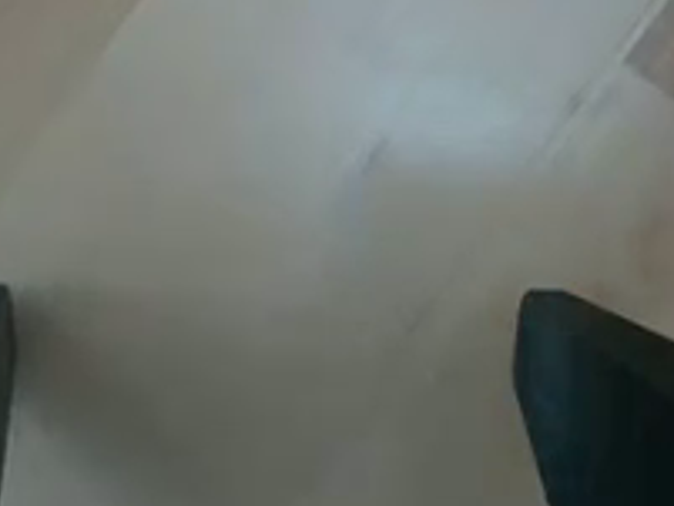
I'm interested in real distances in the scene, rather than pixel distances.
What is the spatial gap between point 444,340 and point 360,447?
0.014 m

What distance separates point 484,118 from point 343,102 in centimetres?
1.5

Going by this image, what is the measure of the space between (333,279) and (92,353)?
2.6cm

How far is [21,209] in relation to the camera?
107 mm

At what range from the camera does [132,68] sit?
0.106m

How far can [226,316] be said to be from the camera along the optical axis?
113mm

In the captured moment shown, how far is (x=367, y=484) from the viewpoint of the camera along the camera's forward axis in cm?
11.9

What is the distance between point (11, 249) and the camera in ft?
0.352

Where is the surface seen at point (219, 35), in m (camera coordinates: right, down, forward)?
(-0.012, -0.022, 0.107)

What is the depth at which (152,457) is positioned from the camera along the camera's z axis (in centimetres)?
11.4

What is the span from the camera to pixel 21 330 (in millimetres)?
109

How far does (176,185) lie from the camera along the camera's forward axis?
0.109m

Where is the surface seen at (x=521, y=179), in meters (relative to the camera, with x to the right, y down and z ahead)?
(0.018, -0.008, 0.116)

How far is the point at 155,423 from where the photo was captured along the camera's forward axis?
0.372 ft

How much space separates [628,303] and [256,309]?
3.9 centimetres

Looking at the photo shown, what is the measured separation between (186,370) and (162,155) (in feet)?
0.074

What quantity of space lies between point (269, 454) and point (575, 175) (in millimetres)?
43

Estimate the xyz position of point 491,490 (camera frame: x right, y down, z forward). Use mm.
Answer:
(16, 25, 122)
